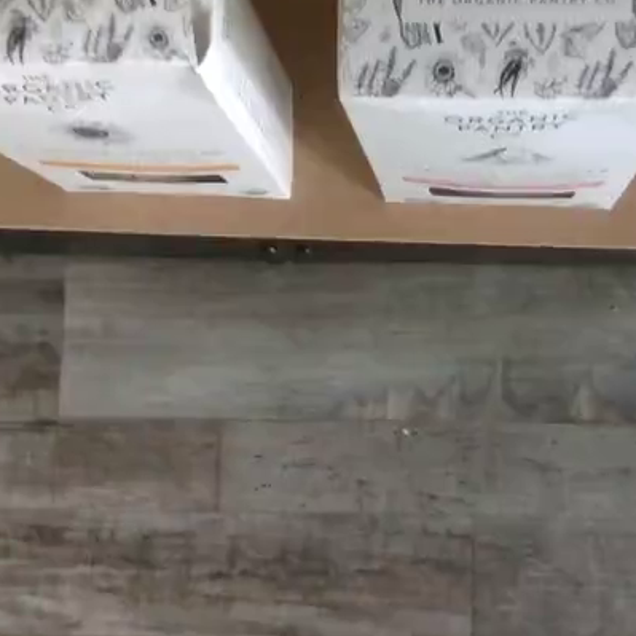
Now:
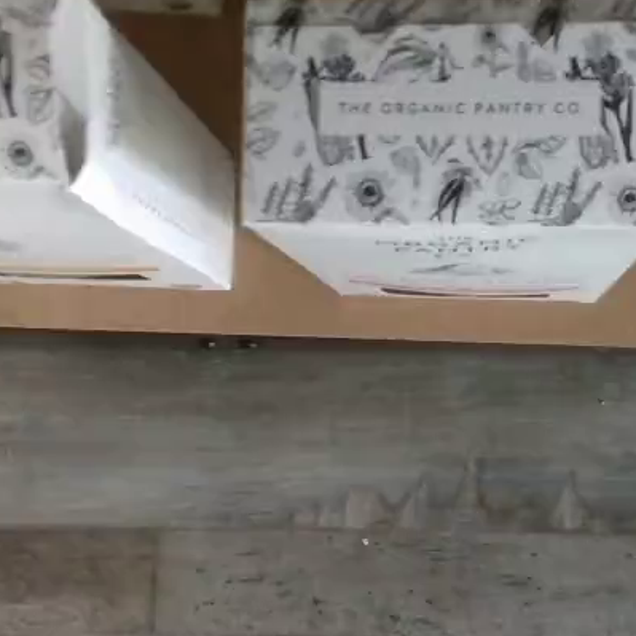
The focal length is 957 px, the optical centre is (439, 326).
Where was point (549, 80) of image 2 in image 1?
out of view
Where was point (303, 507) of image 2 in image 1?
[350, 401]
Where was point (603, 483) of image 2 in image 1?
[616, 379]
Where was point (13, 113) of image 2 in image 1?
[153, 3]
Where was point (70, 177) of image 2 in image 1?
[198, 59]
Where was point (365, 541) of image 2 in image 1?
[405, 431]
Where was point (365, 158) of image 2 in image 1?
[440, 42]
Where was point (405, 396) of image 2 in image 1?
[439, 303]
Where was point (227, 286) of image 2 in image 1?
[287, 194]
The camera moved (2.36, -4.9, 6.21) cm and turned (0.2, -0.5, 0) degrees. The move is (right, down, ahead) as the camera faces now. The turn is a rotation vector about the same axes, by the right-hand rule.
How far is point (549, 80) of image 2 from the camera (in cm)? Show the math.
In image 1: out of view, so can't triangulate
Estimated depth ≈ 26.0 cm
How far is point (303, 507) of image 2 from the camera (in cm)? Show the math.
In image 1: (350, 401)
Lens distortion: small
With the camera's turn undone = (350, 401) rotated by (-0.2, 0.5, 0) degrees = (358, 404)
Parallax in y = 404 − 507 = -103 px
Pixels from centre = 404 − 326 = 78 px
Depth = (focal length × move down − pixels from centre × move ahead) ÷ parallax = (957 × (-4.9) − 78 × 6.21) ÷ (-103) = (-4689.3 − 484.38) ÷ (-103) = -5173.68 ÷ (-103) = 50.2 cm
